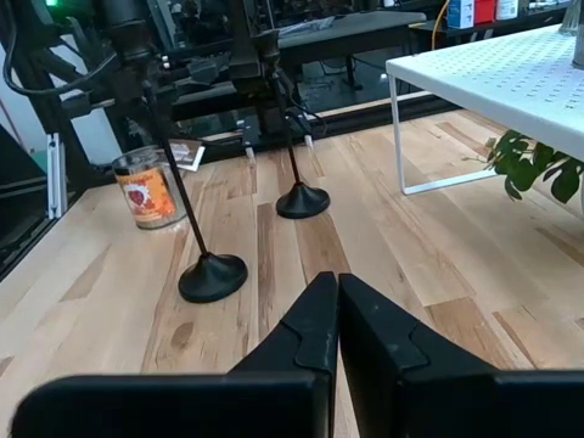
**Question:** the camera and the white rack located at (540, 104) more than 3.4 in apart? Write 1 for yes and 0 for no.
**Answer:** 1

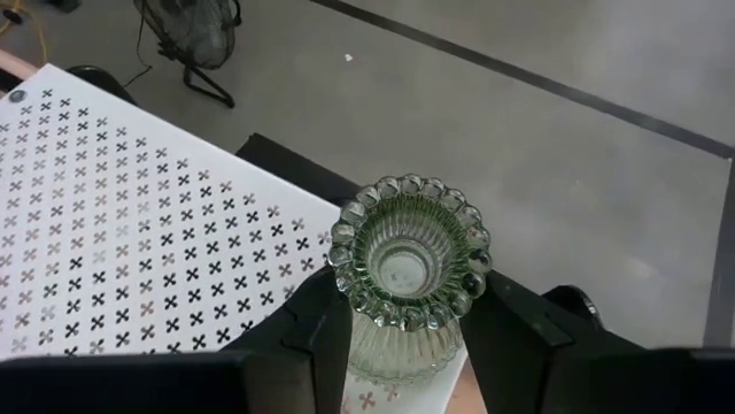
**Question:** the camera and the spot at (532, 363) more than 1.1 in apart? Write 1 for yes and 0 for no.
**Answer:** 1

